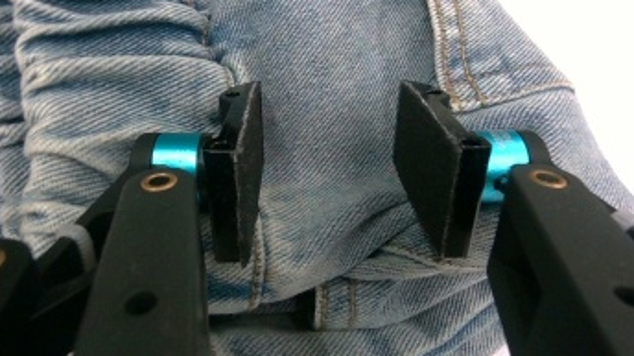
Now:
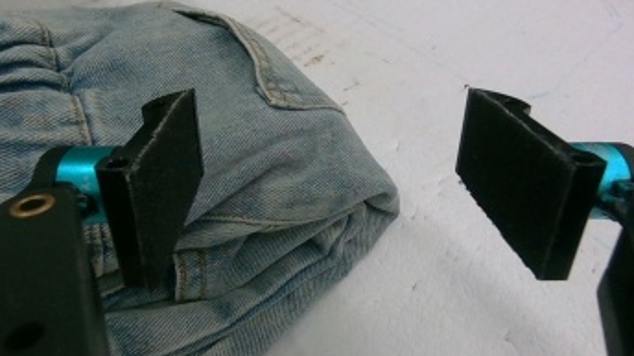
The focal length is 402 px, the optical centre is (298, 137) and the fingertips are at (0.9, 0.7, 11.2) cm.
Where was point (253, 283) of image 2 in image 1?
[421, 319]
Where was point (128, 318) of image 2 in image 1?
[261, 342]
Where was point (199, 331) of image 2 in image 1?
out of view
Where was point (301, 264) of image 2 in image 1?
[483, 302]
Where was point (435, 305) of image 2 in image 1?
out of view
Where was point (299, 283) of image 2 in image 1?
[479, 328]
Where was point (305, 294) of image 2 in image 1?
[483, 344]
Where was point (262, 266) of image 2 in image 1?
[433, 300]
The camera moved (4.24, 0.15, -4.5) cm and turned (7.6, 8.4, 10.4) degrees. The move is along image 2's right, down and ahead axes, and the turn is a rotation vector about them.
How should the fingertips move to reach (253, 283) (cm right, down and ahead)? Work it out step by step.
Same point in image 1: (421, 319)
Lens distortion: small
Without the rotation = (421, 319) rotated by (-7.6, -8.4, -10.4) degrees = (401, 357)
Parallax in x = 401 - 253 = 148 px
Pixels from centre = 401 - 298 = 103 px
Depth = (focal length × move right - pixels from centre × move ahead) / parallax = (402 × 4.24 - 103 × (-4.5)) / 148 = (1704.48 - (-463.5)) / 148 = 2167.98 / 148 = 14.6 cm
Right of the camera = (x - centre x) × depth / focal length = (253 - 298) × 14.6 / 402 = -1.6 cm
Down from the camera = (y - centre y) × depth / focal length = (283 - 137) × 14.6 / 402 = 5.3 cm
From the fingertips = (right, down, depth) - fingertips = (-1.6, 5.3, 14.6) - (0.9, 0.7, 11.2) = (-2.5, 4.6, 3.4) cm
Between the fingers? no
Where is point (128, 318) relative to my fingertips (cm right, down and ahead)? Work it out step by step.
Same point in image 1: (261, 342)
Lens distortion: small
Without the rotation = (261, 342) rotated by (-7.6, -8.4, -10.4) degrees = (242, 429)
Parallax in x = 242 - 128 = 114 px
Pixels from centre = 242 - 298 = -56 px
Depth = (focal length × move right - pixels from centre × move ahead) / parallax = (402 × 4.24 - (-56) × (-4.5)) / 114 = (1704.48 - 252) / 114 = 1452.48 / 114 = 12.7 cm
Right of the camera = (x - centre x) × depth / focal length = (128 - 298) × 12.7 / 402 = -5.4 cm
Down from the camera = (y - centre y) × depth / focal length = (318 - 137) × 12.7 / 402 = 5.7 cm
From the fingertips = (right, down, depth) - fingertips = (-5.4, 5.7, 12.7) - (0.9, 0.7, 11.2) = (-6.3, 5.0, 1.5) cm
Between the fingers? no
